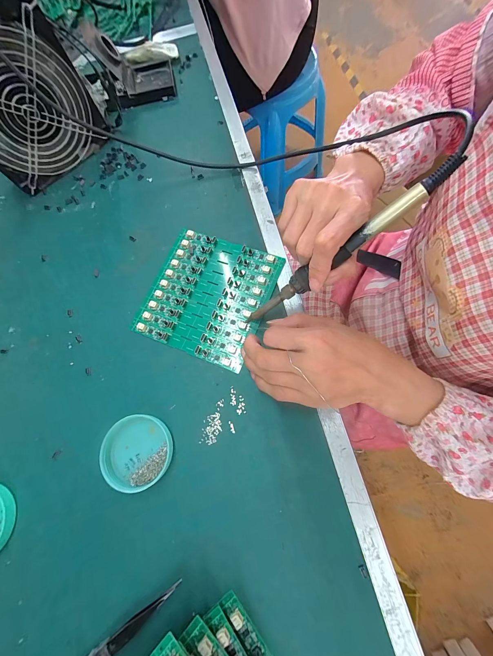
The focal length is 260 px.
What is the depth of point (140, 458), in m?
0.24
